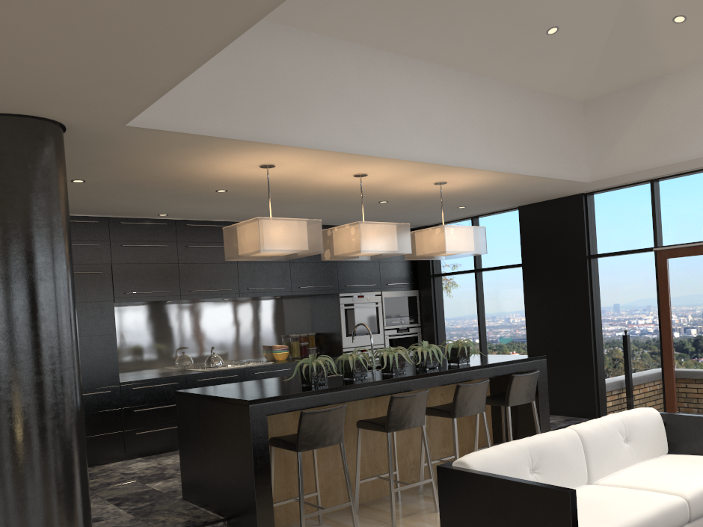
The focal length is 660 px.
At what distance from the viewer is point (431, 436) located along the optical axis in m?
5.86

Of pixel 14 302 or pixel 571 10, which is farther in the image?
pixel 571 10

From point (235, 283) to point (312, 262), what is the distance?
1.12 meters

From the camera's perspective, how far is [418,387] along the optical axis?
504 centimetres

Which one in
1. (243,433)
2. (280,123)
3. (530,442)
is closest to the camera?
(530,442)

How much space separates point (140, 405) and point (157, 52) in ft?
15.7

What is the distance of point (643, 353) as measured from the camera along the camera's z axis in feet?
22.5

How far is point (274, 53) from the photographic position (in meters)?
4.56

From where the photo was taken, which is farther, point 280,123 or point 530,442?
point 280,123

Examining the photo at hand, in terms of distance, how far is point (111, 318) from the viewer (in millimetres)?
6741

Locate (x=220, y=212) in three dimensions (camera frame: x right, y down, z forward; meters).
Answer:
(-1.39, -0.53, 7.09)

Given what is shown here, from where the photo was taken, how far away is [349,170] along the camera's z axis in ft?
17.8

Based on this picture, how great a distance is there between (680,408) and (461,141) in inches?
139

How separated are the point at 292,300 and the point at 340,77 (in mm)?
4469

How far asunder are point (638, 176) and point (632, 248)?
81 cm

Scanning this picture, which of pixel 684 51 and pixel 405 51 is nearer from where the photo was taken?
pixel 405 51

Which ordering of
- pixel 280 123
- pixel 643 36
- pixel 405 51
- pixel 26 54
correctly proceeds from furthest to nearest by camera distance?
pixel 643 36 > pixel 405 51 > pixel 280 123 > pixel 26 54

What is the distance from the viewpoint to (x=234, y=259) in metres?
5.14

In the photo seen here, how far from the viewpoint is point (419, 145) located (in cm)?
532

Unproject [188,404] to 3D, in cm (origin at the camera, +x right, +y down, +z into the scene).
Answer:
(-122, 105, 488)

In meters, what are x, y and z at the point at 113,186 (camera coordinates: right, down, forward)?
(-1.93, -0.62, 5.47)

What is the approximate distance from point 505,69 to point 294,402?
11.3ft

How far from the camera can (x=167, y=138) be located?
4203mm
